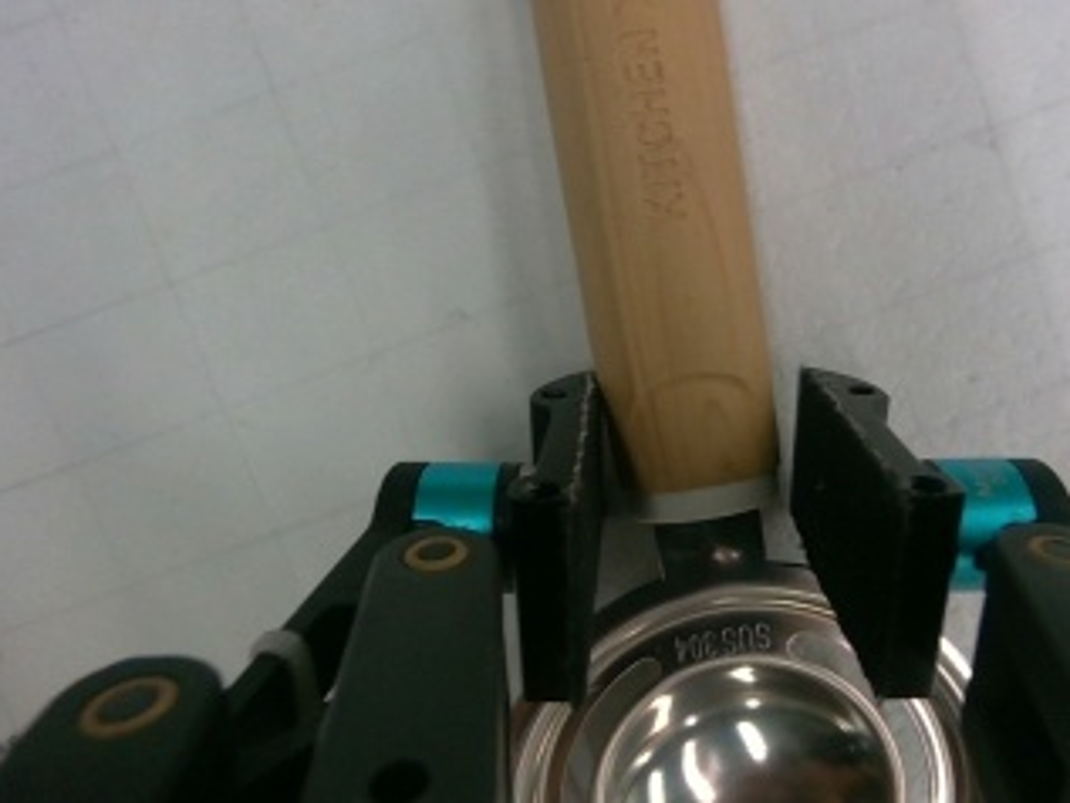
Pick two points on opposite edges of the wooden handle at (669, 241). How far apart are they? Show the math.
True size ≈ 2.0 cm
Edges: (578, 255), (748, 229)
Apparent size = √((748 − 578)² + (255 − 229)²) = 172 px
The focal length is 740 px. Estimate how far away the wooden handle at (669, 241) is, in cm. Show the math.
Distance = focal length × true size / apparent size = 740 × 2.0 / 172 = 8.6 cm
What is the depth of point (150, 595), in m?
0.110
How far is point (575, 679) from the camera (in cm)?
7.3
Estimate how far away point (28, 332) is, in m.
0.106
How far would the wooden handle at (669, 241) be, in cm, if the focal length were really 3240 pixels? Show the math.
Distance = focal length × true size / apparent size = 3240 × 2.0 / 172 = 37.7 cm
